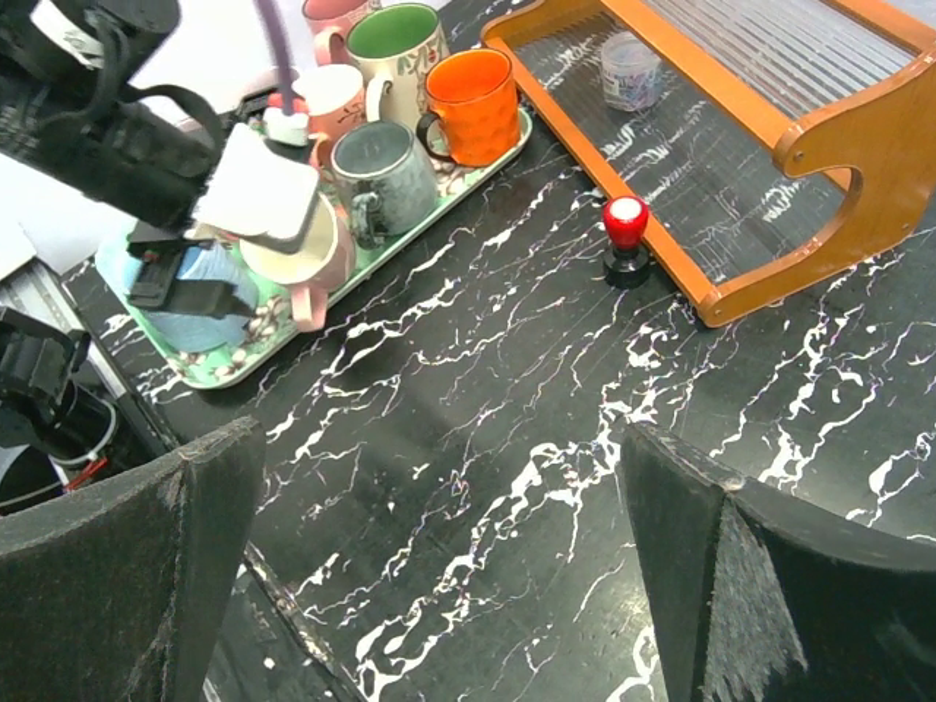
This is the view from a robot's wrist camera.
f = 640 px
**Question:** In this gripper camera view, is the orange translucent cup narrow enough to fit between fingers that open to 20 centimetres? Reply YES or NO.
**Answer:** YES

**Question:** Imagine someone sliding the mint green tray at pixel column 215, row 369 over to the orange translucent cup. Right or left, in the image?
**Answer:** right

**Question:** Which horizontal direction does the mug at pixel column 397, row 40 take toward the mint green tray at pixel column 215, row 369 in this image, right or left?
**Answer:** left

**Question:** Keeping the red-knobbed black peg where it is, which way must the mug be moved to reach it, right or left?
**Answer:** right

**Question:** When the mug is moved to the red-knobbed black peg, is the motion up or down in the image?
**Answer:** down

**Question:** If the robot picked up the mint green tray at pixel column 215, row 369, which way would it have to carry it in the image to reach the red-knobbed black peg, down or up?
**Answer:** up

